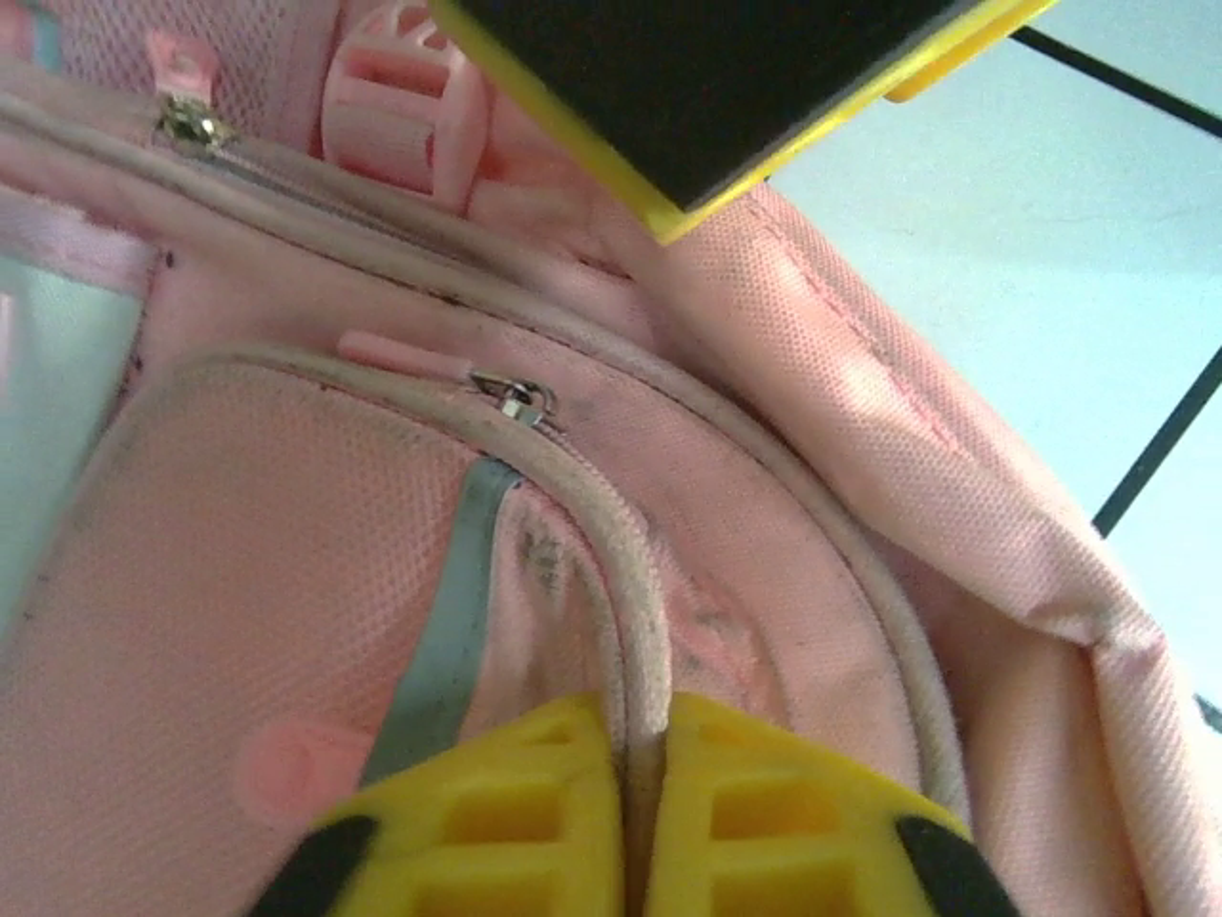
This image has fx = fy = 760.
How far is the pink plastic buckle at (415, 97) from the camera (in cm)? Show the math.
Real size ≈ 3.2 cm
Edges: (333, 64), (487, 126)
Size in pixels = √((487 - 333)² + (126 - 64)²) = 166 px
Depth = focal length × real size / size in pixels = 760 × 3.2 / 166 = 14.7 cm
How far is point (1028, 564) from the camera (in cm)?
10.5
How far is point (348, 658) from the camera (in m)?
0.118
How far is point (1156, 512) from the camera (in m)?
0.149
